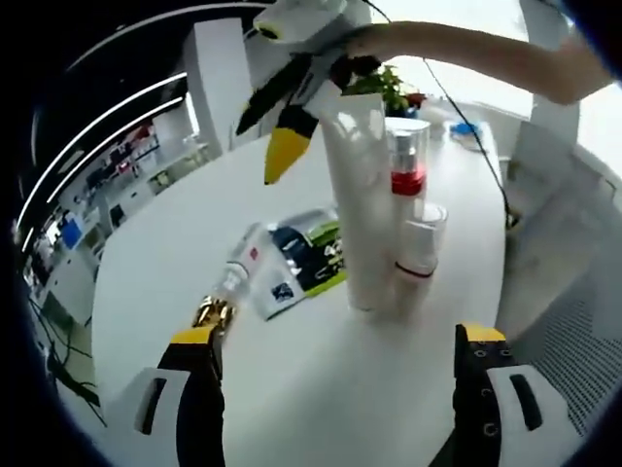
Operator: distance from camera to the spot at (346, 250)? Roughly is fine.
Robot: 123 millimetres
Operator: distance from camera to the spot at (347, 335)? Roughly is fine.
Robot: 182 millimetres
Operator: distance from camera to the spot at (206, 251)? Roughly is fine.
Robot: 309 millimetres
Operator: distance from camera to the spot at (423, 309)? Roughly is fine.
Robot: 187 millimetres
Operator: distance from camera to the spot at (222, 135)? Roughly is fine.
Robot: 2098 millimetres
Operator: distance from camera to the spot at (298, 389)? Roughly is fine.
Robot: 145 millimetres
